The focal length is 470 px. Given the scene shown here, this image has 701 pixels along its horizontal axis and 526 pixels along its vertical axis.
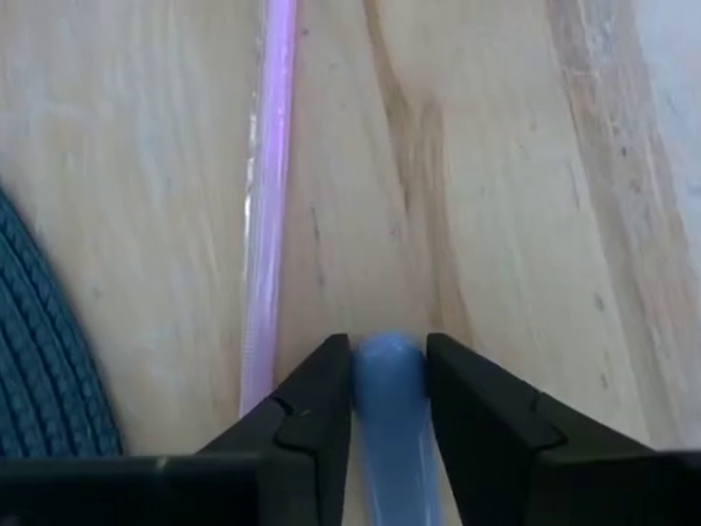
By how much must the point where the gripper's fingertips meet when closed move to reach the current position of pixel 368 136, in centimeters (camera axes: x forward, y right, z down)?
(-3.3, -0.5, -4.1)

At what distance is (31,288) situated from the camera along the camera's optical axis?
0.256 ft

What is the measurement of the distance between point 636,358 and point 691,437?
0.051 feet

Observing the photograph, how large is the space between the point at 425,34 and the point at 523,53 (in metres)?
0.017

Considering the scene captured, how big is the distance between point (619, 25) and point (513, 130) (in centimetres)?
2.7

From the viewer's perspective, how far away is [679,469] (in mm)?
34

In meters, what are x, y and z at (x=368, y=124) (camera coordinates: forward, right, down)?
(0.077, 0.003, -0.022)

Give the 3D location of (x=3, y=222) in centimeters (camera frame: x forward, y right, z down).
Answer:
(7.7, -5.8, -0.7)

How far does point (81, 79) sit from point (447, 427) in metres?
0.078

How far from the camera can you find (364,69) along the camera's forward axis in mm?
77

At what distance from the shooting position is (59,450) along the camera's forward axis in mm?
79

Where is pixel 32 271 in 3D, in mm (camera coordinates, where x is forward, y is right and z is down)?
(78, -54, 1)

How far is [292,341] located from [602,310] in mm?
53

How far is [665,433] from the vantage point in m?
0.078

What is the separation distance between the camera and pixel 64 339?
0.079 metres

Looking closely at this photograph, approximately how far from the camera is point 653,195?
82 millimetres

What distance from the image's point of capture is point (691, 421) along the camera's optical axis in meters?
0.079

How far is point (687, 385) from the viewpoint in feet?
0.261

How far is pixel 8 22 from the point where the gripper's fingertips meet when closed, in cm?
9.1

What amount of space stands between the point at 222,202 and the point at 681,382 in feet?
0.268
